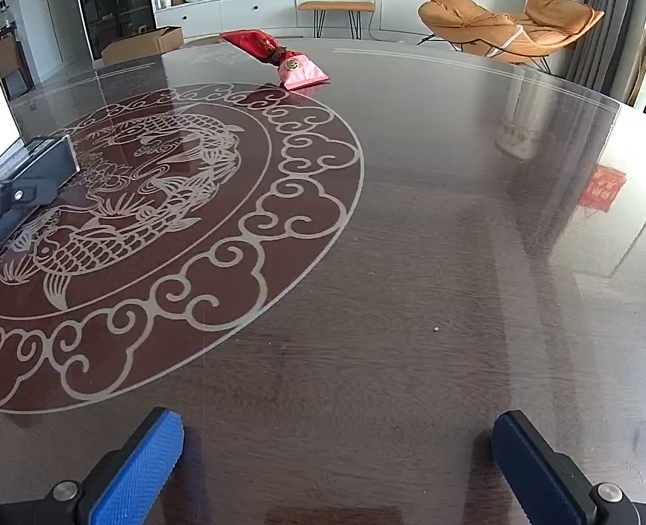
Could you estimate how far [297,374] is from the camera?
0.130 meters

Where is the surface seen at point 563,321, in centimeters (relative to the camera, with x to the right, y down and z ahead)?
(11.4, 2.4, 14.5)

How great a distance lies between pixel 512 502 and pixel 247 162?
0.752ft

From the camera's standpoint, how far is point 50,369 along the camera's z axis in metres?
0.127

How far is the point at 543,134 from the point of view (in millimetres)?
276

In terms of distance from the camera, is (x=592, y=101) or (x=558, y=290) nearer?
(x=558, y=290)

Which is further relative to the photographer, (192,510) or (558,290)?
(558,290)

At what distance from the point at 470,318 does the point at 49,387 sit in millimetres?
188

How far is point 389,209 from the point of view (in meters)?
0.193

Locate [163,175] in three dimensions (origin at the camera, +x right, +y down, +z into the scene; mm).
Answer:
(-106, -61, 225)

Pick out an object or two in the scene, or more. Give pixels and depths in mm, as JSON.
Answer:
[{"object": "table", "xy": [449, 285], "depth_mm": 158}, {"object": "fish circle", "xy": [139, 231], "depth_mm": 187}]

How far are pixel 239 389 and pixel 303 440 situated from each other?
1.19 inches

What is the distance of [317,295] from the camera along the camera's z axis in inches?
6.07

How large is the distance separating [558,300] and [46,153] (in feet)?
1.106

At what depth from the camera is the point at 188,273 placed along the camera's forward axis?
16.5 centimetres

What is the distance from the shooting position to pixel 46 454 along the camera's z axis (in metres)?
0.101

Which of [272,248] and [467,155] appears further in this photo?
[467,155]

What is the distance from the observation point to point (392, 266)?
0.542 feet
